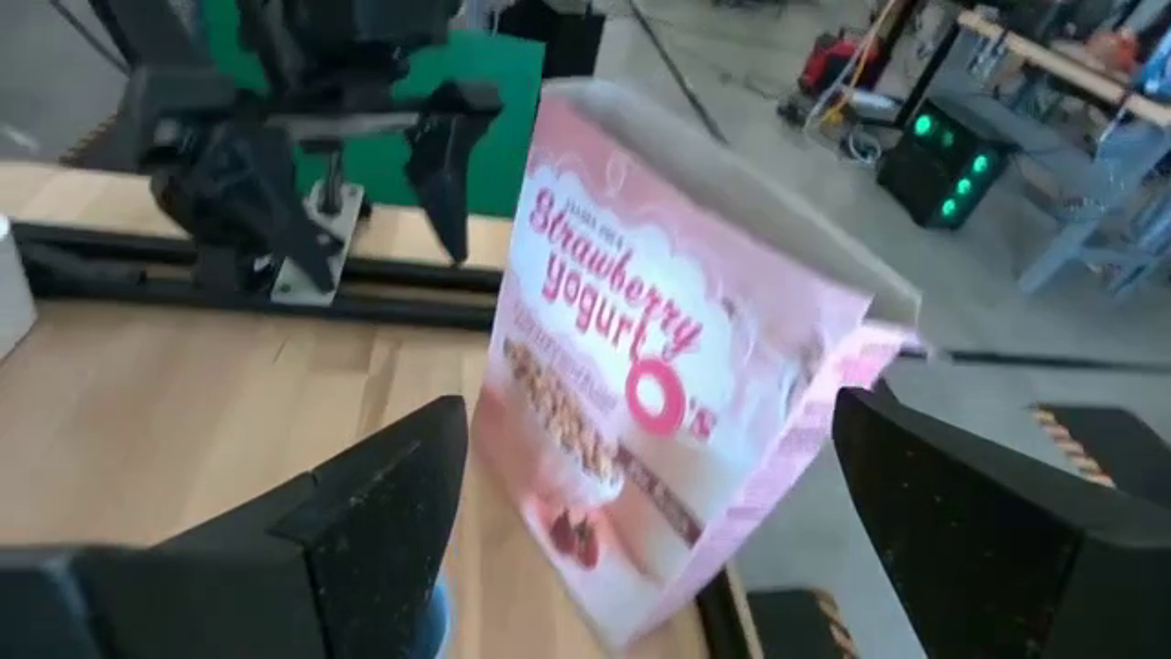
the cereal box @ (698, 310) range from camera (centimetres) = 26.0
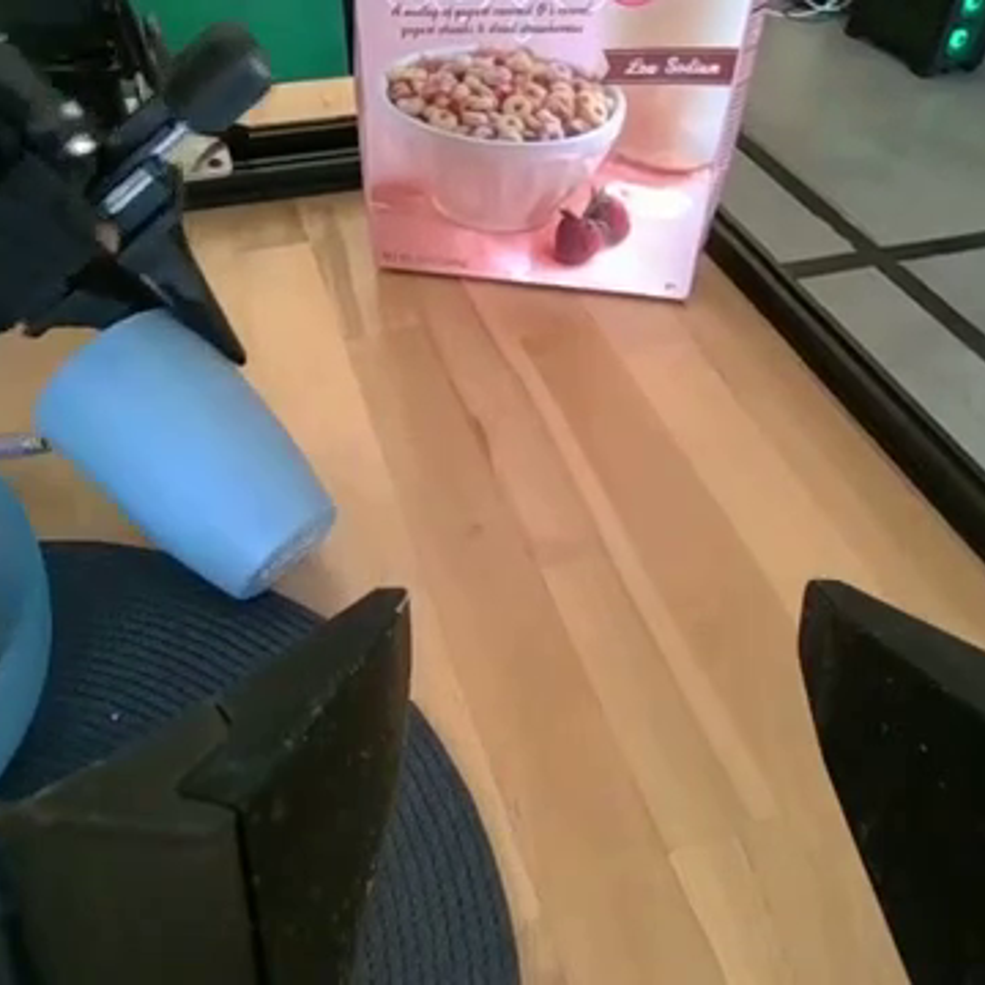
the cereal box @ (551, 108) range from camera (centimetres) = 46.8
